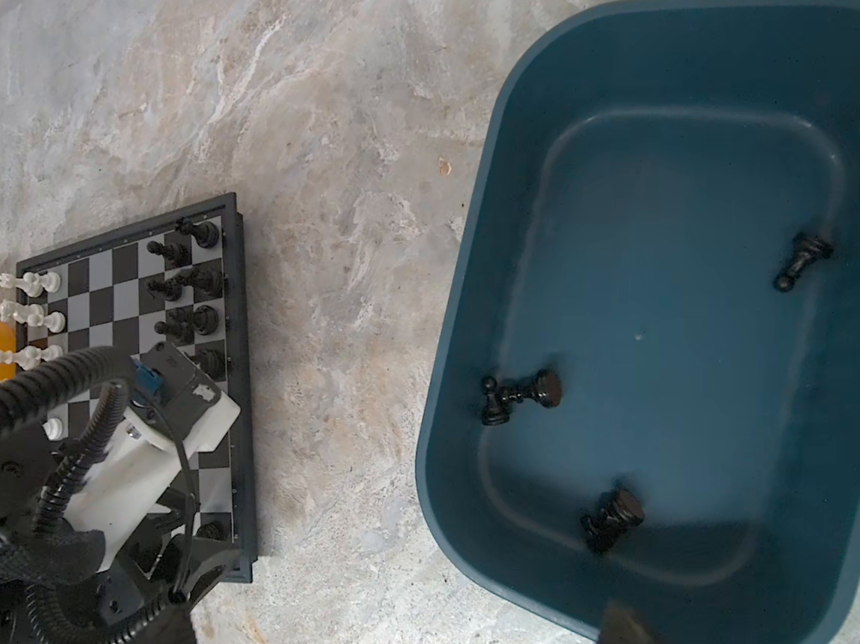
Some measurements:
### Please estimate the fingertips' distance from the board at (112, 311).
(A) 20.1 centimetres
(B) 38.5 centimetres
B

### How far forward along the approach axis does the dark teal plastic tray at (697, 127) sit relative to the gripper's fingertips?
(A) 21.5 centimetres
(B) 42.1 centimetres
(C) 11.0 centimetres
A

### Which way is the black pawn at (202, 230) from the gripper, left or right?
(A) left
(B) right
A

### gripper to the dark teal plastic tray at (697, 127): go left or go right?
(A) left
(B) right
B

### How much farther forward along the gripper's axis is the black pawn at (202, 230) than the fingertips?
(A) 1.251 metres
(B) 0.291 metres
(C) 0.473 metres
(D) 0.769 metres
B

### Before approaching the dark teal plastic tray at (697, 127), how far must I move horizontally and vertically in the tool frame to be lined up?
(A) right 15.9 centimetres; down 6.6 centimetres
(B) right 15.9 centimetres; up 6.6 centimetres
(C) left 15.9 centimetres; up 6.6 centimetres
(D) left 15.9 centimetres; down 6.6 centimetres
B

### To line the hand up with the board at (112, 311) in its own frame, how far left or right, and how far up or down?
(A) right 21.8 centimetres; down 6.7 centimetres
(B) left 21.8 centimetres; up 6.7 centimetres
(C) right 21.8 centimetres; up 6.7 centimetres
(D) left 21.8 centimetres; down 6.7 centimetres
D

